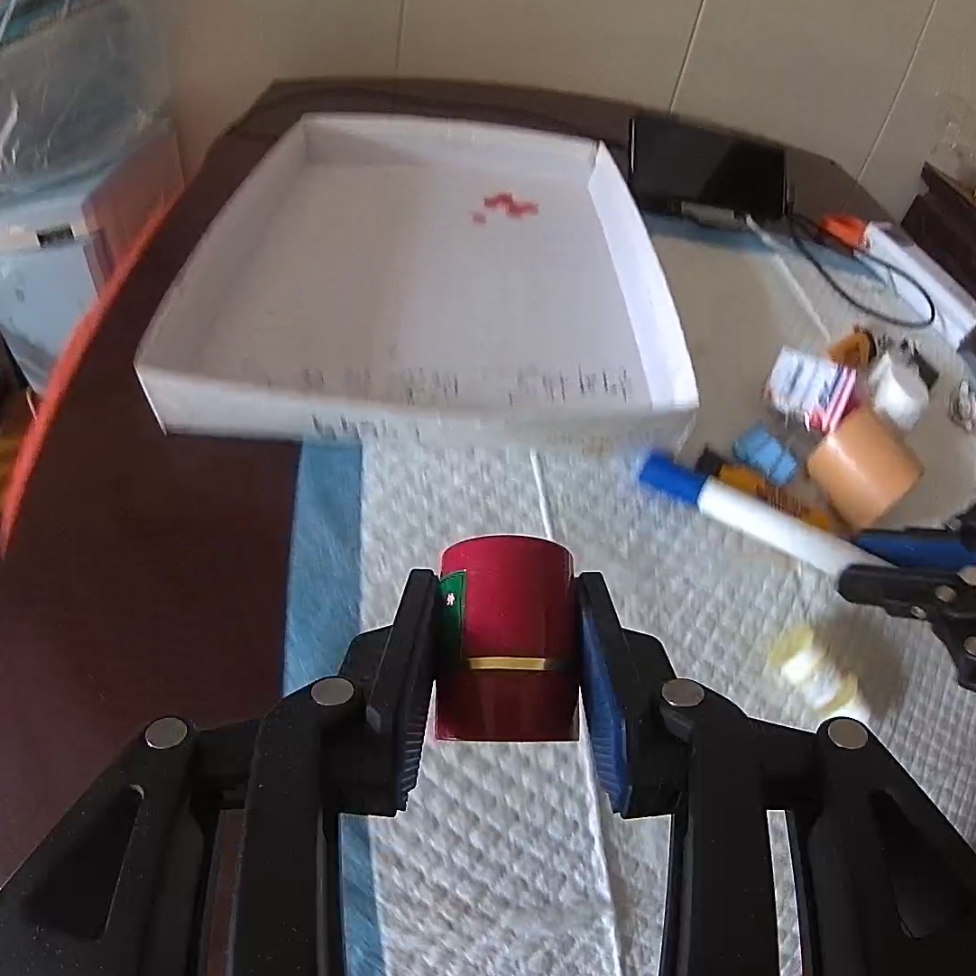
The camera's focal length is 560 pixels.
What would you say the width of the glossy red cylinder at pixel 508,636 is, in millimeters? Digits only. 25
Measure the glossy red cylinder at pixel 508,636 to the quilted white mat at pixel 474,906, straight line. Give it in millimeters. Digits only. 119
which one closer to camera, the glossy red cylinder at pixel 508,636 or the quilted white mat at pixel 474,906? glossy red cylinder
